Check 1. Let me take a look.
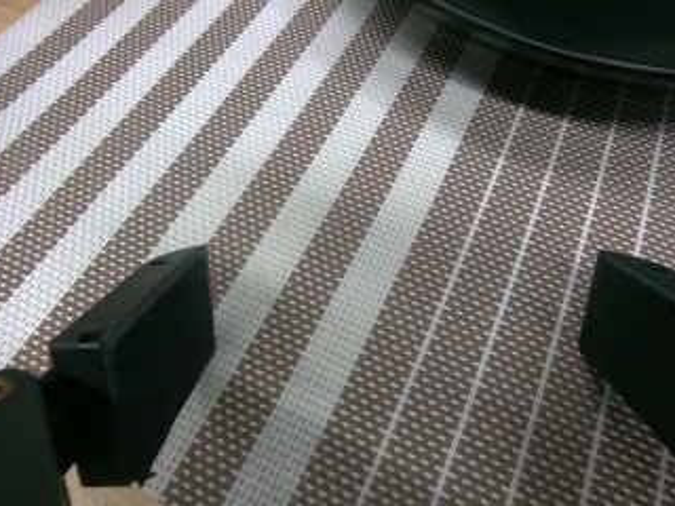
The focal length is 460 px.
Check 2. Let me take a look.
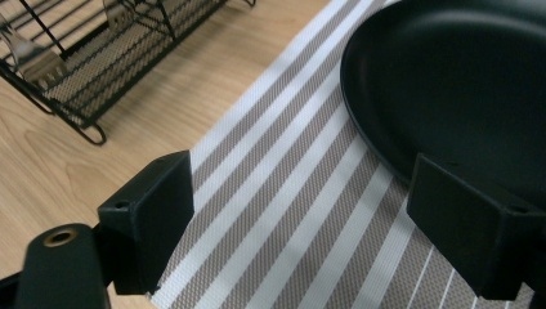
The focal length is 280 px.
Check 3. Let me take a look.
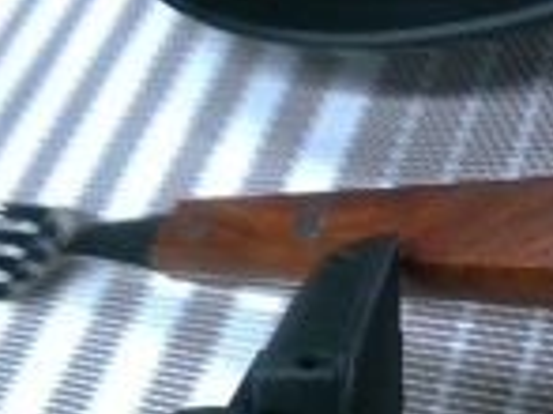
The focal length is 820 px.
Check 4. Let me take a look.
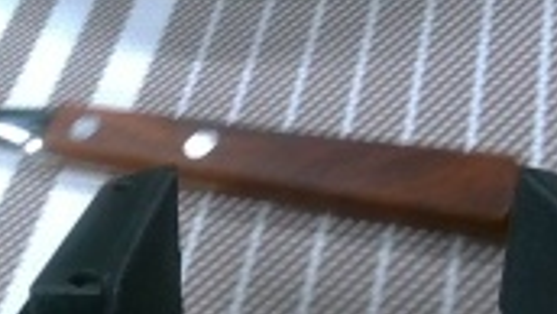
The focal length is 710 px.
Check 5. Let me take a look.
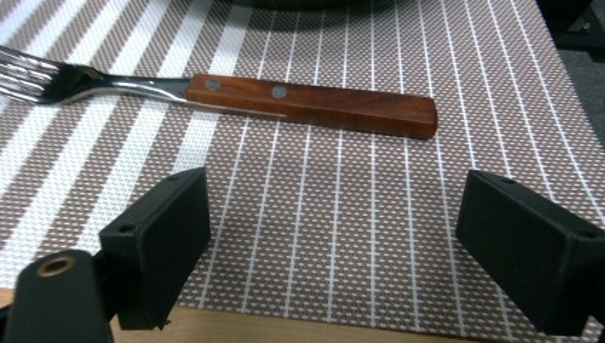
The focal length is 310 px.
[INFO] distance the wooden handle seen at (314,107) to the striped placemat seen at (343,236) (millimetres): 49
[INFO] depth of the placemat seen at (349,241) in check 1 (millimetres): 112
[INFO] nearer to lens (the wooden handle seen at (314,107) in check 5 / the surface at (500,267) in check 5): surface at (500,267) in check 5
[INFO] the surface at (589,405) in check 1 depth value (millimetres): 92
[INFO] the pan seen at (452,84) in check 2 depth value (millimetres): 202
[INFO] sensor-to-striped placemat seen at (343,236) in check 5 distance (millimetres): 103
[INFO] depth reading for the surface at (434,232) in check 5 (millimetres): 104
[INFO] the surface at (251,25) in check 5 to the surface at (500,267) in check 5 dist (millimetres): 146
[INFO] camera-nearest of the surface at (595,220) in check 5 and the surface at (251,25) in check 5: surface at (595,220) in check 5
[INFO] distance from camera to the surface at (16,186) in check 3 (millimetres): 220
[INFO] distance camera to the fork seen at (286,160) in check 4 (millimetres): 137
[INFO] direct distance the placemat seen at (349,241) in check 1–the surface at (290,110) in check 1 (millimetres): 46
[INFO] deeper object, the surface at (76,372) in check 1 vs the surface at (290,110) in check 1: surface at (290,110) in check 1
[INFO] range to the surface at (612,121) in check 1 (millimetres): 127
